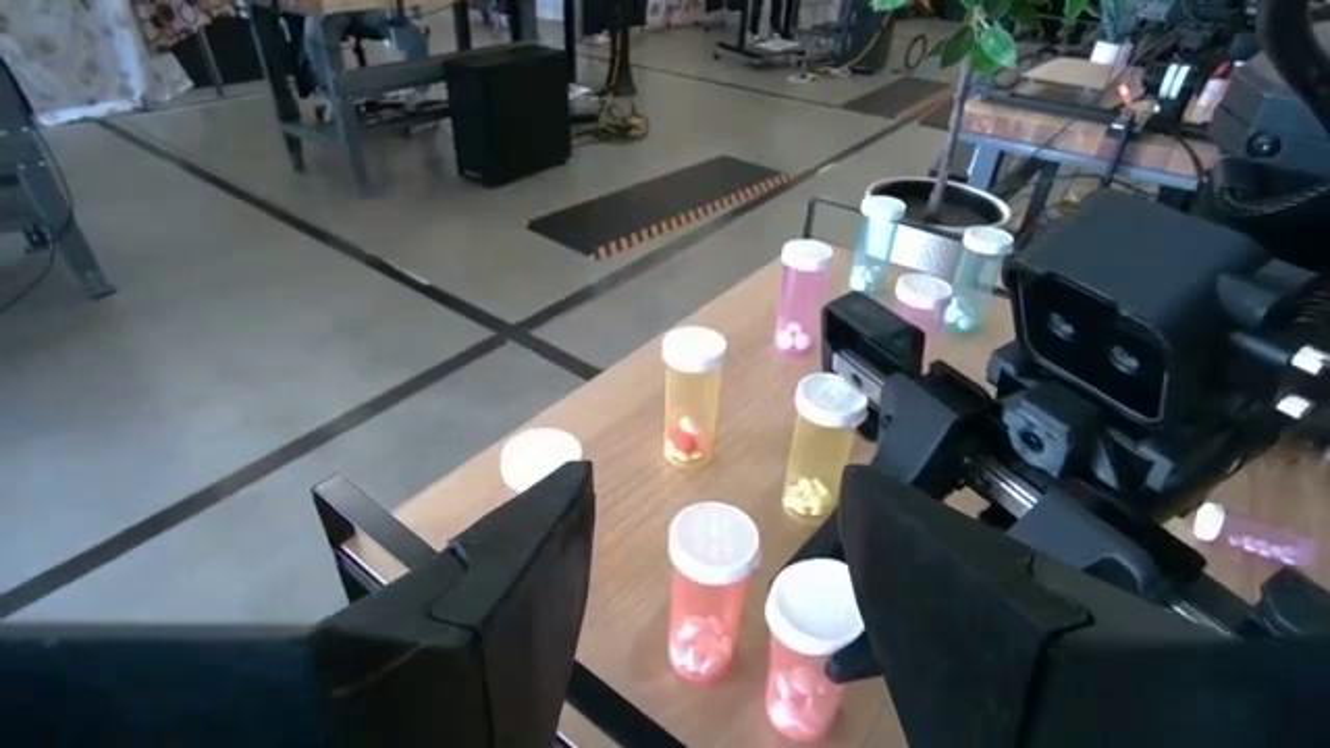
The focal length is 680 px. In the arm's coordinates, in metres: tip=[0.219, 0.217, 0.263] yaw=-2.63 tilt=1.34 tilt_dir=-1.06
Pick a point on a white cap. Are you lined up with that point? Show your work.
White cap: pixel (815, 622)
Spot straight below the gripper: below the picture
Offset right in the picture ≈ 0.030 m
Offset up in the picture ≈ 0.030 m
Picture right, in the arm's axes = (cos(yaw), sin(yaw)) = (cos(-2.63), sin(-2.63)) = (-0.872, -0.490)
Picture up, in the arm's axes = (-sin(yaw), cos(yaw)) = (0.490, -0.872)
Move = offset right * picture right + offset up * picture up = 0.030 * (-0.872, -0.490) + 0.030 * (0.490, -0.872) = (-0.011, -0.041) m
Target = tip + move = (0.219, 0.217) + (-0.011, -0.041) = (0.208, 0.176) m
Length of the move = sqrt((-0.011)^2 + (-0.041)^2) = 0.042 m
Lined up (within 0.02 m)? 0.042 >= 0.02, so no
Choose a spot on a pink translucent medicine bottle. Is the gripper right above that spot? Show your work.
Pink translucent medicine bottle: pixel (713, 530)
Spot straight below the gripper: below the picture
Offset right in the picture ≈ 0.004 m
Offset up in the picture ≈ 0.058 m
Picture right, in the arm's axes = (cos(yaw), sin(yaw)) = (cos(-2.63), sin(-2.63)) = (-0.872, -0.490)
Picture up, in the arm's axes = (-sin(yaw), cos(yaw)) = (0.490, -0.872)
Move = offset right * picture right + offset up * picture up = 0.004 * (-0.872, -0.490) + 0.058 * (0.490, -0.872) = (0.025, -0.053) m
Target = tip + move = (0.219, 0.217) + (0.025, -0.053) = (0.244, 0.164) m
Length of the move = sqrt(0.025^2 + (-0.053)^2) = 0.059 m
Lined up (within 0.02 m)? 0.059 >= 0.02, so no
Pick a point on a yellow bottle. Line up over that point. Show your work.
Yellow bottle: pixel (828, 402)
Spot straight below the gripper: below the picture
Offset right in the picture ≈ 0.050 m
Offset up in the picture ≈ 0.124 m
Picture right, in the arm's axes = (cos(yaw), sin(yaw)) = (cos(-2.63), sin(-2.63)) = (-0.872, -0.490)
Picture up, in the arm's axes = (-sin(yaw), cos(yaw)) = (0.490, -0.872)
Move = offset right * picture right + offset up * picture up = 0.050 * (-0.872, -0.490) + 0.124 * (0.490, -0.872) = (0.017, -0.133) m
Target = tip + move = (0.219, 0.217) + (0.017, -0.133) = (0.236, 0.084) m
Length of the move = sqrt(0.017^2 + (-0.133)^2) = 0.134 m
Already lined up (within 0.02 m)? 0.134 >= 0.02, so no
